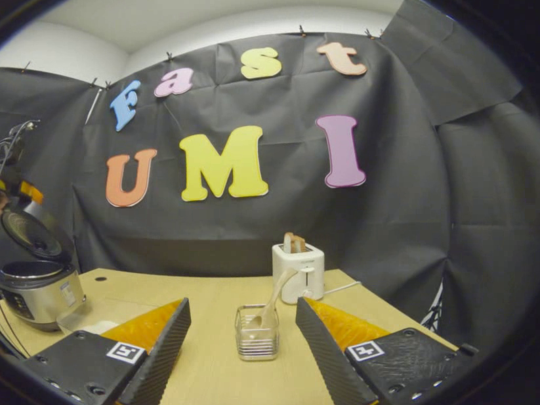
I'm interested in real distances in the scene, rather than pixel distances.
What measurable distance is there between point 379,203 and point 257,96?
69.7cm

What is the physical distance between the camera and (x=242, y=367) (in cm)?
26.9

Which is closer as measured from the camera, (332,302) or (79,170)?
(332,302)

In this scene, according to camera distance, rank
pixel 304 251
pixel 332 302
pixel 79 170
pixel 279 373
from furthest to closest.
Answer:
pixel 79 170 → pixel 304 251 → pixel 332 302 → pixel 279 373

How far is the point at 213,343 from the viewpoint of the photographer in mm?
350

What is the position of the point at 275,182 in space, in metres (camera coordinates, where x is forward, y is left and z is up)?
(0.798, -0.021, 0.084)

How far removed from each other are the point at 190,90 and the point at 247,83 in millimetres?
290

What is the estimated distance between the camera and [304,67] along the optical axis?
2.676 ft

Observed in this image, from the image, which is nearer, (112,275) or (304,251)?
(304,251)

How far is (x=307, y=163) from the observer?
2.566 ft

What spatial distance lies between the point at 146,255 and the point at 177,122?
71.3 centimetres

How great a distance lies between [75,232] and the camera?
860 mm

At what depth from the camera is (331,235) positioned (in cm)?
78.9

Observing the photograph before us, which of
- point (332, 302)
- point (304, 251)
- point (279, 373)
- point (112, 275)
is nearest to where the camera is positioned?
point (279, 373)

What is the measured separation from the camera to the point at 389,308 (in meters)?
0.450

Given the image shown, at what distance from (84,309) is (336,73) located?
4.526ft

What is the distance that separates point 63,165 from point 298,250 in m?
1.377

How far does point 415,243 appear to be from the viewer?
0.696 metres

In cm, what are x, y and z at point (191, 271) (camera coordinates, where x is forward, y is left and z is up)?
(81.6, 32.4, -32.3)

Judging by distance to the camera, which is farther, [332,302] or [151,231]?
[151,231]

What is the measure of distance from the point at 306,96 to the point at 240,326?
3.017 ft

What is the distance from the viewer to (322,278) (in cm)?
54.9

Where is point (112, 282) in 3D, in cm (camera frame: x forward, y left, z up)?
(64.2, 62.9, -35.8)
